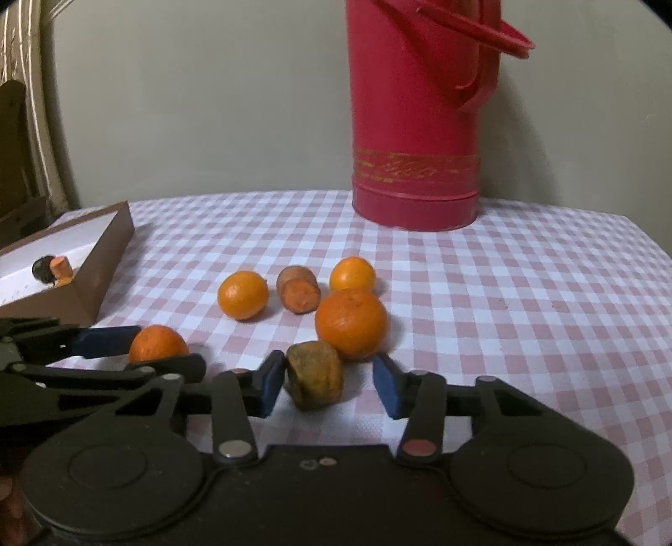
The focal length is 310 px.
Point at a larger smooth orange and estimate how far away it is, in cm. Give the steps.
Position in the image: (351, 319)
Opposite edges: (323, 299), (381, 343)
Size in pixels = sqrt((381 - 323)**2 + (343 - 299)**2) = 73 px
Physical size ~ 4.1 cm
Depth = focal length * physical size / size in pixels = 310 * 4.1 / 73 = 17.4 cm
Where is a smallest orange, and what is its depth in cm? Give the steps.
Position in the image: (353, 271)
Opposite edges: (331, 272), (375, 274)
Size in pixels = sqrt((375 - 331)**2 + (274 - 272)**2) = 44 px
Physical size ~ 3.1 cm
Depth = focal length * physical size / size in pixels = 310 * 3.1 / 44 = 21.8 cm
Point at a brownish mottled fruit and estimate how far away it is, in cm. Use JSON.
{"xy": [313, 384], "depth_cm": 13.1}
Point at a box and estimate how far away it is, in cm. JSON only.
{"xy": [101, 245], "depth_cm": 25.6}
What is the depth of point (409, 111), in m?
0.250
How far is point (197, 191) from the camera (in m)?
0.510
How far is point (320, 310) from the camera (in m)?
0.175
